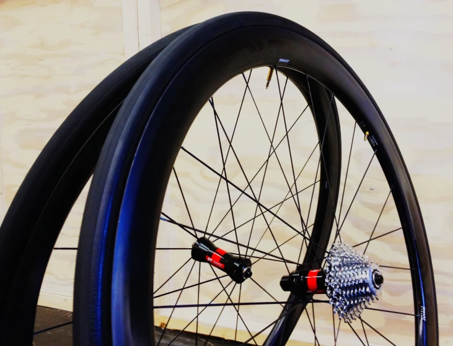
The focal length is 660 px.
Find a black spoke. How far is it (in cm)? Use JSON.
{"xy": [266, 166], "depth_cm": 93.5}
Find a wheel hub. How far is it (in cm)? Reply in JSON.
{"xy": [339, 281], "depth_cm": 78.2}
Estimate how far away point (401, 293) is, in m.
1.237
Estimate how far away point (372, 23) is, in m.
1.197
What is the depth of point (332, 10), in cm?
121.9
